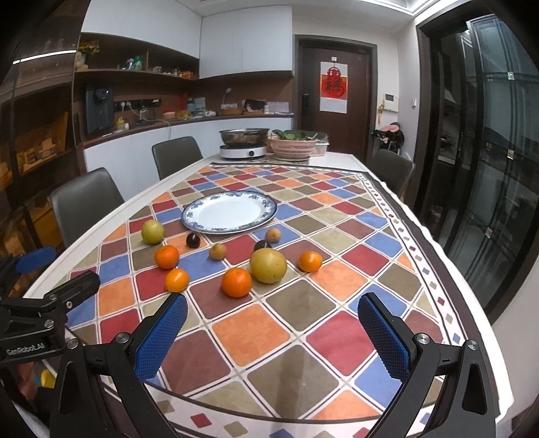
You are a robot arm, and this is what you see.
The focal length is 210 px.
Q1. Would light from a torch held at the big yellow-green fruit @ <268, 263> have to travel right or left across the picture to reach the tangerine @ <167, 256>?
A1. left

Q2. If you packed items into a bag while scanning the picture left to right, would the tangerine @ <167, 256> go in after the big yellow-green fruit @ <268, 263>?
A2. no

